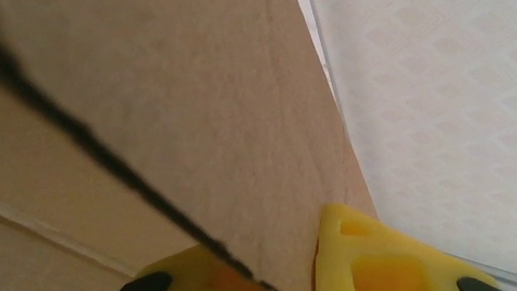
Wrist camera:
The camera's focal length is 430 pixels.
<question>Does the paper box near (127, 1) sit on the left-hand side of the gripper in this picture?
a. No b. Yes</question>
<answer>b</answer>
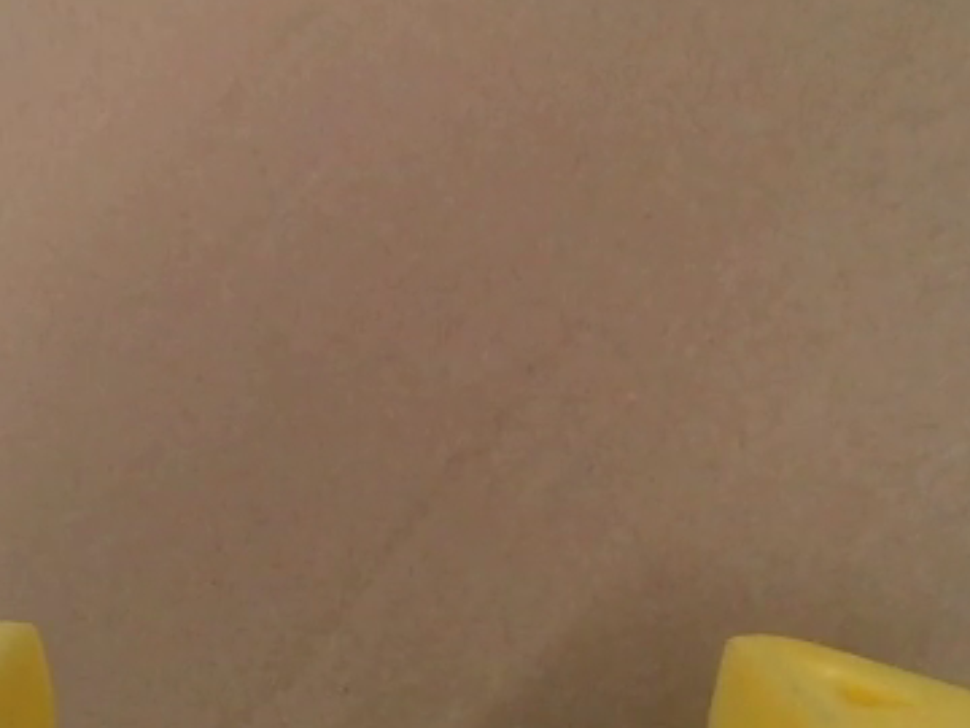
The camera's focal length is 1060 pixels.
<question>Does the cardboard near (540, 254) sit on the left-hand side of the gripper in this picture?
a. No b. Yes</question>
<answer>a</answer>
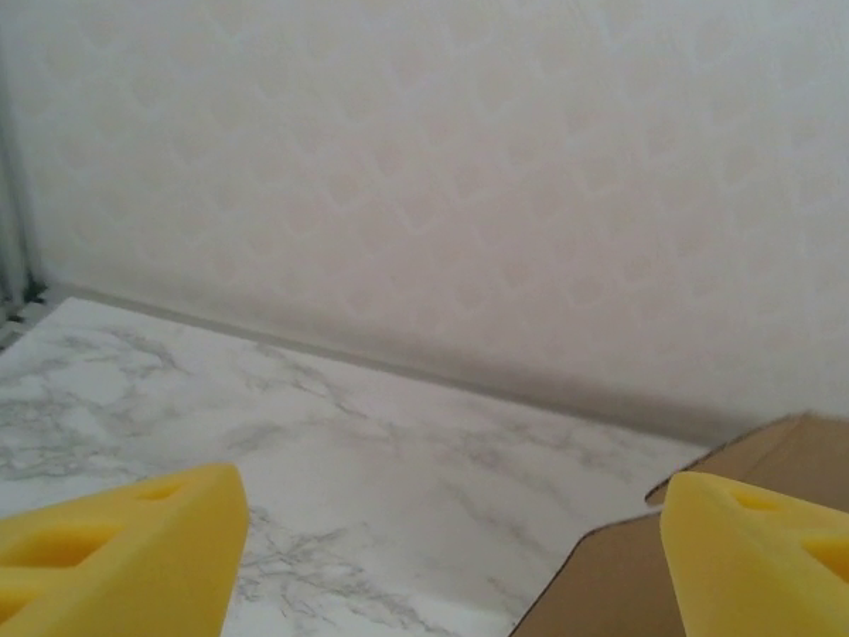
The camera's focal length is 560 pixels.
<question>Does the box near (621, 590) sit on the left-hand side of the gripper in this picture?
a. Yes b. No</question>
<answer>b</answer>
